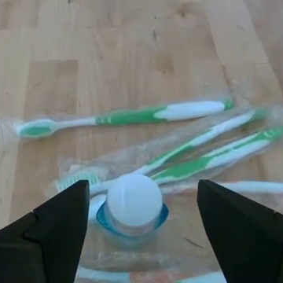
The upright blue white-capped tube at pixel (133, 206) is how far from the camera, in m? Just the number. 0.100
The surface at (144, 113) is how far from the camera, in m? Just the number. 0.218
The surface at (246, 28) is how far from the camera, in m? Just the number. 0.278
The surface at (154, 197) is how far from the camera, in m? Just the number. 0.102
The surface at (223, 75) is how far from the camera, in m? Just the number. 0.247
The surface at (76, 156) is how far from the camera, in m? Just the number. 0.201
